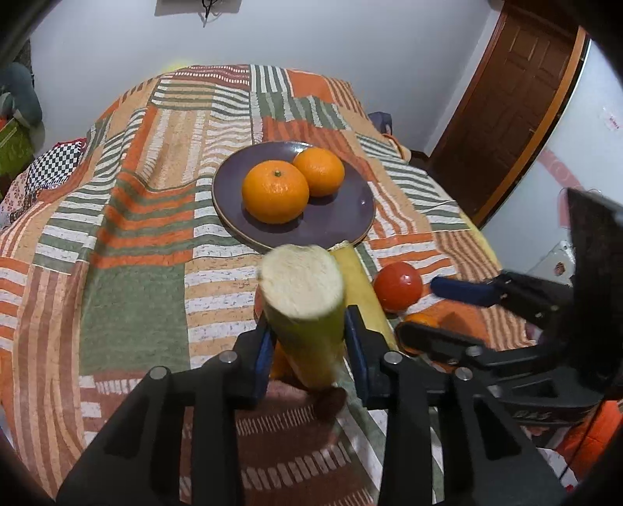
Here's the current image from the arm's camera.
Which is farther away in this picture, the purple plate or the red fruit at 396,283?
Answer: the purple plate
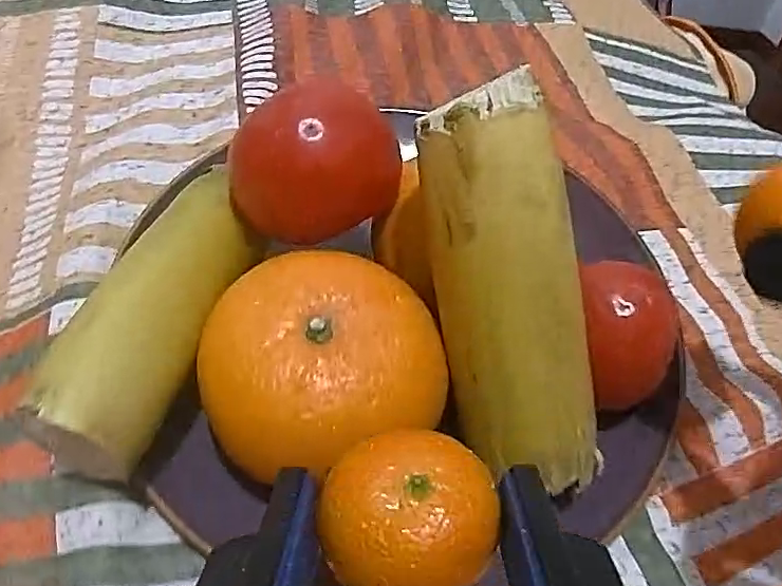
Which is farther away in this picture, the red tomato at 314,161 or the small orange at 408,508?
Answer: the red tomato
